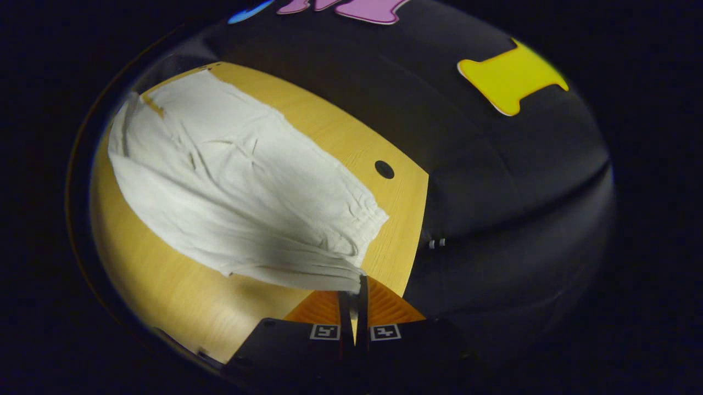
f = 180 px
Measured from the camera, the point at x=423, y=258 is 54 cm away.
The z-distance from the camera to the point at x=433, y=302 is 39 cm.
Along the camera's viewing axis, the point at x=236, y=144 is 23 cm out.
The point at x=256, y=125 sits 27 cm from the camera.
Ranking the point at x=464, y=257 and the point at x=322, y=182 by depth, the farther comes out as the point at x=464, y=257.
